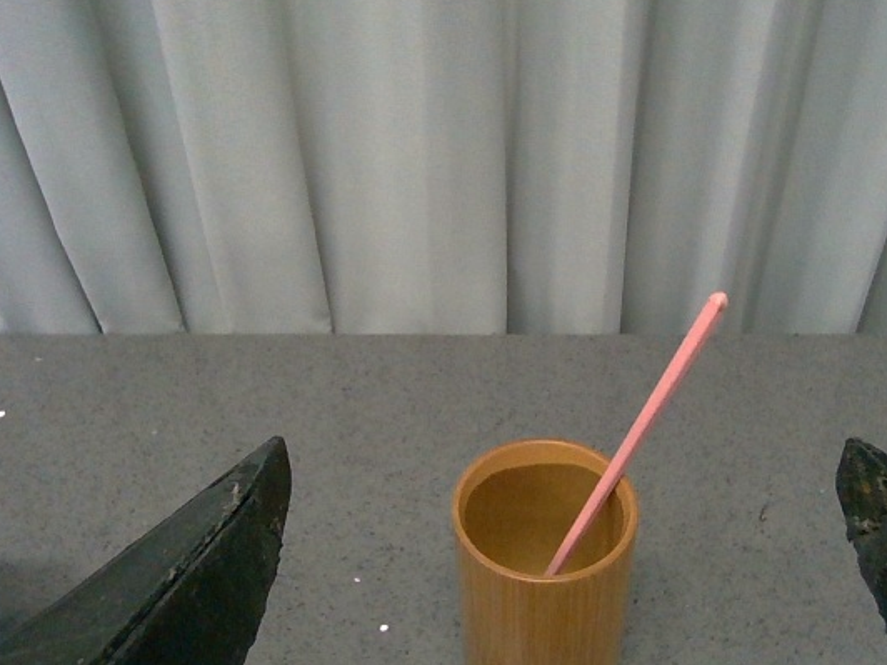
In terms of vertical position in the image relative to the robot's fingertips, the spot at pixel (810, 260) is further up.
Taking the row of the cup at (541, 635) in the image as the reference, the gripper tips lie above it.
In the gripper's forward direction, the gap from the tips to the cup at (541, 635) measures 96mm.
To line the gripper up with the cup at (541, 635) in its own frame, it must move 190mm down.
